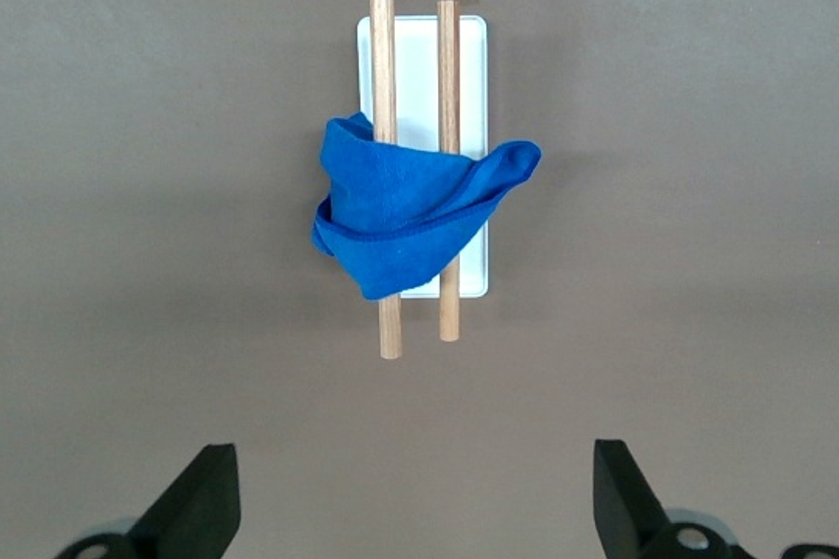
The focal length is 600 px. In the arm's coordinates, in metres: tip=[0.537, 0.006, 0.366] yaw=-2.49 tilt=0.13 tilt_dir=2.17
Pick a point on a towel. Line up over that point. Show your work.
Towel: pixel (401, 210)
Going straight down, the gripper lands at: (443, 241)
Gap right in the picture ≈ -0.026 m
Gap up in the picture ≈ 0.021 m
Picture right, in the arm's axes = (cos(yaw), sin(yaw)) = (cos(-2.49), sin(-2.49)) = (-0.795, -0.606)
Picture up, in the arm's axes = (-sin(yaw), cos(yaw)) = (0.606, -0.795)
Move = gap right × picture right + gap up × picture up = -0.026 × (-0.795, -0.606) + 0.021 × (0.606, -0.795) = (0.033, -0.001) m
Goal = tip + move = (0.537, 0.006) + (0.033, -0.001) = (0.570, 0.005) m
Length of the move = √(0.033² + (-0.001)²) = 0.033 m
Lined up before moving (within 0.02 m)? 0.033 ≥ 0.02, so no
